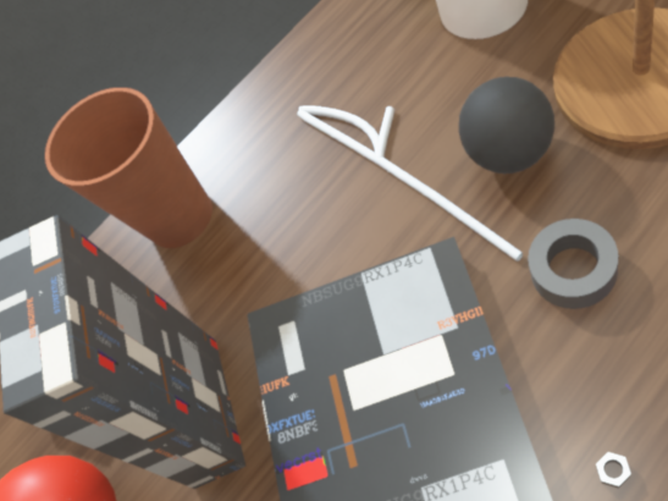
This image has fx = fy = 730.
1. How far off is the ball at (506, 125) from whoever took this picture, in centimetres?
Approx. 46.1cm
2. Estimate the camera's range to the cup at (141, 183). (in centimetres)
Approx. 50.0cm
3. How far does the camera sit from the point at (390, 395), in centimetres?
Approx. 44.2cm
